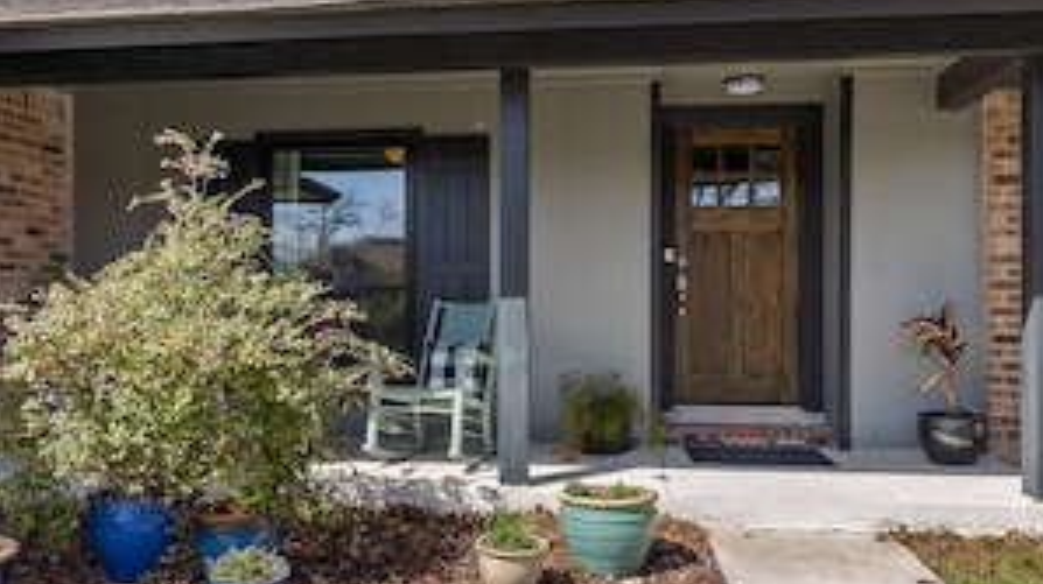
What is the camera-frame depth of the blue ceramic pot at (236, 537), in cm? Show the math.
Edge pixels: (196, 554), (281, 525)
Actual size parallel to the image plane ≈ 36.1 cm
Size in the image = sqrt((281 - 196)^2 + (554 - 525)^2) = 90 px
Focal length ≈ 980 px
Depth = focal length * actual size / size in the image = 980 * 36.1 / 90 = 393.1 cm
